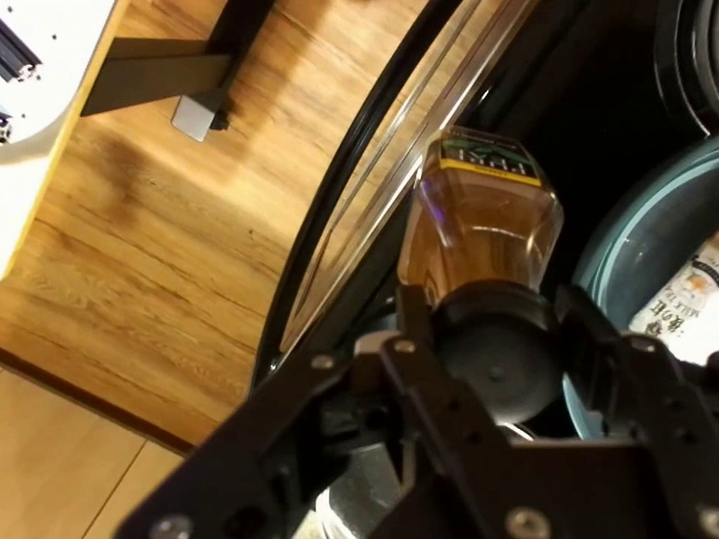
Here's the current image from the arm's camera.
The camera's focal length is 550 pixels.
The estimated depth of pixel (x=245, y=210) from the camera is 55.0 in.
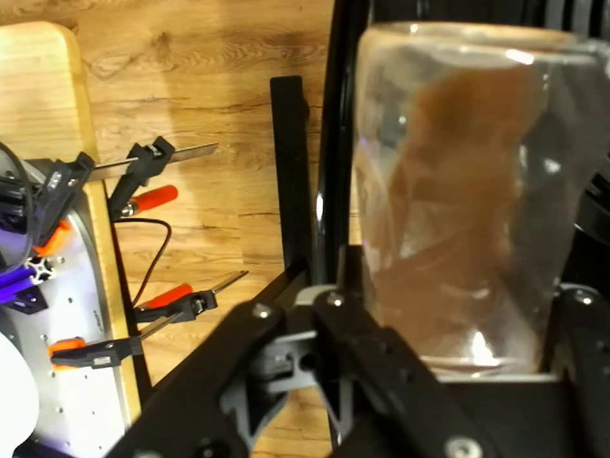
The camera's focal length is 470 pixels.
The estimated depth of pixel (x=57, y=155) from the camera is 16.7 in.
